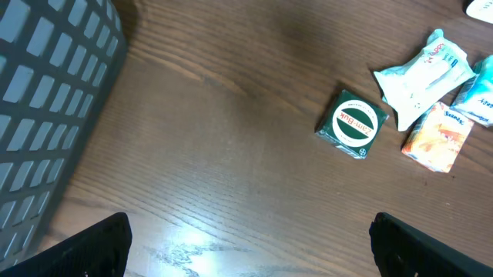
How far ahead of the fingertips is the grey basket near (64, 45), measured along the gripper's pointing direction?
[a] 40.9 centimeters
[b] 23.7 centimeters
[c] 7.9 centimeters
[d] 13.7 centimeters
d
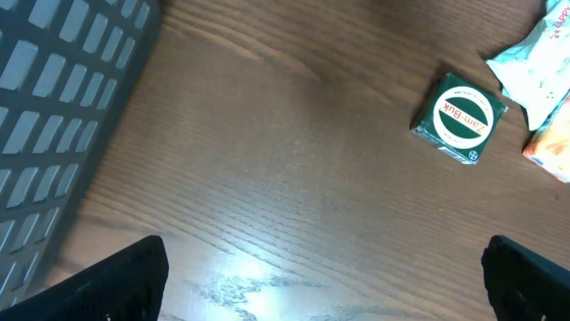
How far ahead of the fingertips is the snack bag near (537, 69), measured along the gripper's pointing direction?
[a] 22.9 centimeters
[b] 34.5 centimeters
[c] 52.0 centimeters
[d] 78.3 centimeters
a
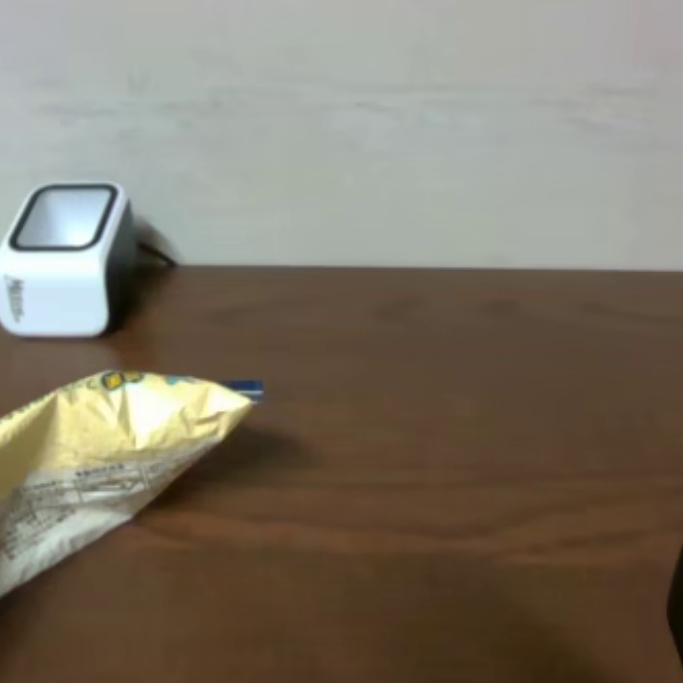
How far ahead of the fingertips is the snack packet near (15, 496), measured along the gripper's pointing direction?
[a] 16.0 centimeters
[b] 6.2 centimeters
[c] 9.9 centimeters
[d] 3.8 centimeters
a
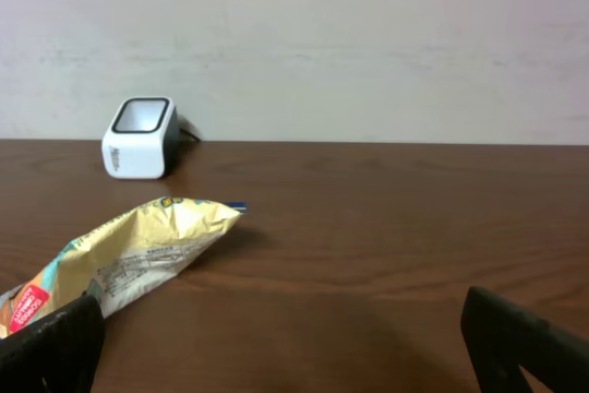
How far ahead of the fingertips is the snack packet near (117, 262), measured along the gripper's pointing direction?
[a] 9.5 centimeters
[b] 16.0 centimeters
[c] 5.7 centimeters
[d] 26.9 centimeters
b
